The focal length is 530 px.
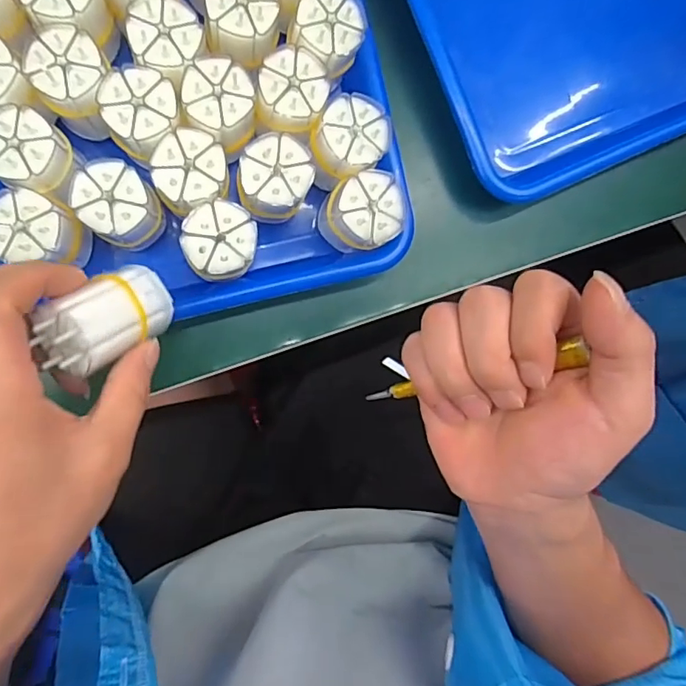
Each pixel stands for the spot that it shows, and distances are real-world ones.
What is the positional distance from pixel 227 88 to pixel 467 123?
15.2 centimetres

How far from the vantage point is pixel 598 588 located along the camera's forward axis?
11.57 inches

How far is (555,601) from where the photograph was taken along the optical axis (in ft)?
0.993

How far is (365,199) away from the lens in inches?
11.38

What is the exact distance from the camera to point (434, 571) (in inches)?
17.49

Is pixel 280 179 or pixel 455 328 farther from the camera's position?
pixel 280 179

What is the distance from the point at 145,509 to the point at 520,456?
37.7cm

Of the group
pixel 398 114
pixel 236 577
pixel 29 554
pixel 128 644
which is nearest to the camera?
pixel 29 554

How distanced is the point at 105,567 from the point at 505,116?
43.9cm

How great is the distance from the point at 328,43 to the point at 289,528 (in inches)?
15.25

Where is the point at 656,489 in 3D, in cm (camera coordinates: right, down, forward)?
(40.0, 18.7, 71.4)

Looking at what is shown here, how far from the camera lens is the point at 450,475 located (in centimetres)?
26.7

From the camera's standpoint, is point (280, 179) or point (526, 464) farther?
point (280, 179)

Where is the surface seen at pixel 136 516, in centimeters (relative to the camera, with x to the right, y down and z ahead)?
(-19.1, 15.9, 48.2)

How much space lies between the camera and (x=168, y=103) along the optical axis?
266mm

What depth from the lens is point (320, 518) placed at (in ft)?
1.614

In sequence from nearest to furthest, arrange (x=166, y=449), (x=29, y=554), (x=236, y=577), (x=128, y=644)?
(x=29, y=554) < (x=128, y=644) < (x=236, y=577) < (x=166, y=449)

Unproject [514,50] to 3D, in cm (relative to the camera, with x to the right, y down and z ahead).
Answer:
(12.5, -21.6, 39.4)

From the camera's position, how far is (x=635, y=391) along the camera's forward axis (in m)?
0.217

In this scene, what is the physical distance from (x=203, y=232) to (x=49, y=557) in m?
0.167

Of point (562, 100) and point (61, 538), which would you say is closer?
point (61, 538)

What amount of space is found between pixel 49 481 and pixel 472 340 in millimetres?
186

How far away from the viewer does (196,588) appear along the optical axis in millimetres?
423
